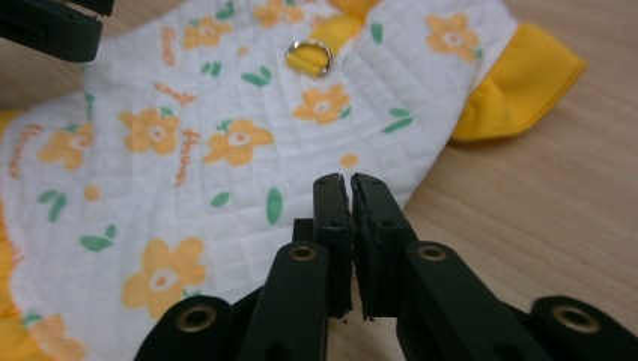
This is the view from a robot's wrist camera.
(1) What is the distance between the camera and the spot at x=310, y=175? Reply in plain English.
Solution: It's about 10.6 centimetres away.
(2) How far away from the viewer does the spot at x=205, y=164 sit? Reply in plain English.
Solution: 14.0 centimetres, roughly.
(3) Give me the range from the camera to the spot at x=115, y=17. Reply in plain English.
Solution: The depth is 22.2 centimetres.
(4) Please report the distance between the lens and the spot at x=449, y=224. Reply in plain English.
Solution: That's 12.6 centimetres.
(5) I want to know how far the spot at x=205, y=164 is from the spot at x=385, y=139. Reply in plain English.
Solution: About 7.8 centimetres.
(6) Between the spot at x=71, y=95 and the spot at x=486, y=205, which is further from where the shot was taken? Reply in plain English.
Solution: The spot at x=71, y=95, it's more distant.
